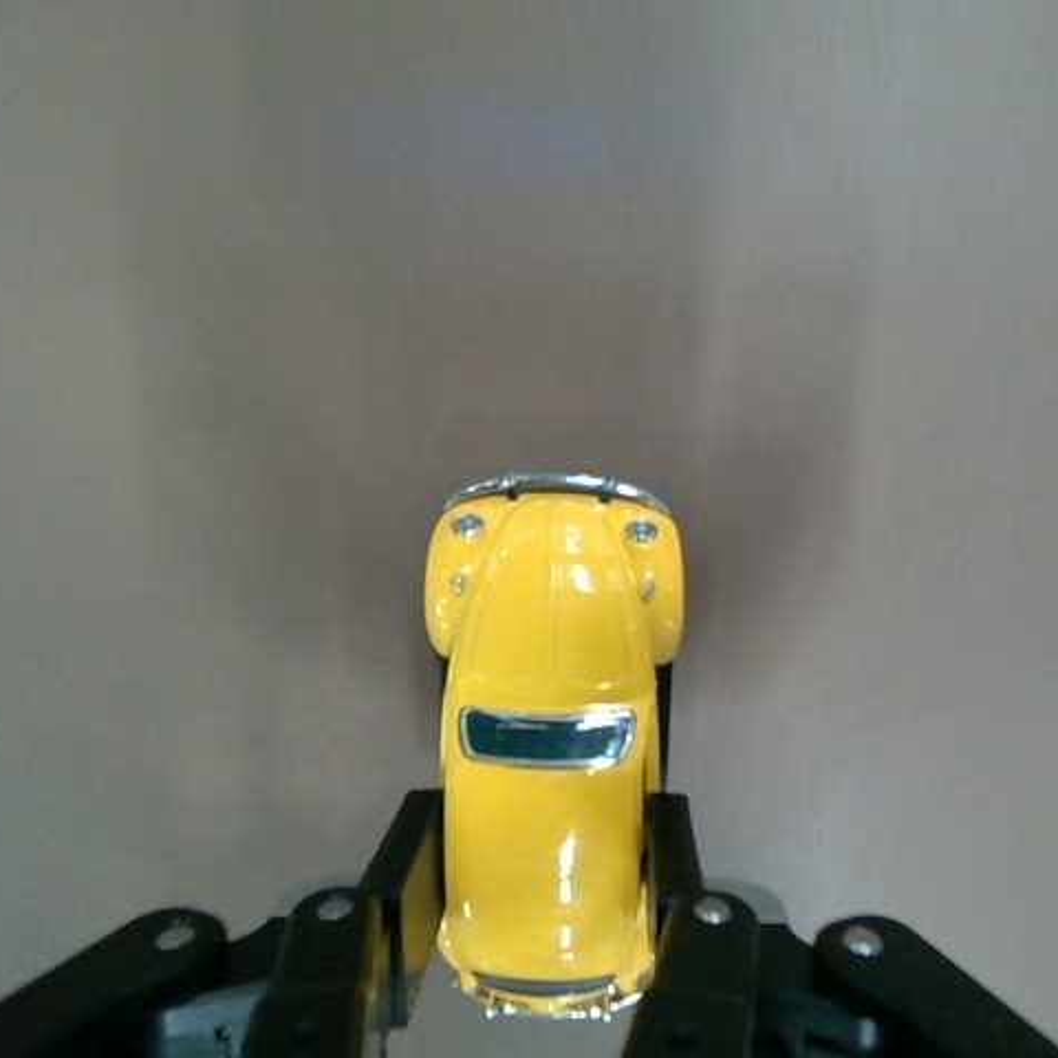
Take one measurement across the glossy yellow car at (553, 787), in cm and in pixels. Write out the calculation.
Actual span ~ 9.7 cm
Edge pixels: (553, 474), (553, 1015)
Span in pixels = 1015 - 474 = 541 px
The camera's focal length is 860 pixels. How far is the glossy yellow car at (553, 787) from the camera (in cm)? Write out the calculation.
Distance from the camera = focal length * actual span / span in pixels = 860 * 9.7 / 541 = 15.4 cm
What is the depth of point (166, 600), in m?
0.177
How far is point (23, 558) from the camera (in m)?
0.177
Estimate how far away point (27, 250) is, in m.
0.165
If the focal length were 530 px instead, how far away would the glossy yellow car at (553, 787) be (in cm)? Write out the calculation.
Distance from the camera = focal length * actual span / span in pixels = 530 * 9.7 / 541 = 9.5 cm
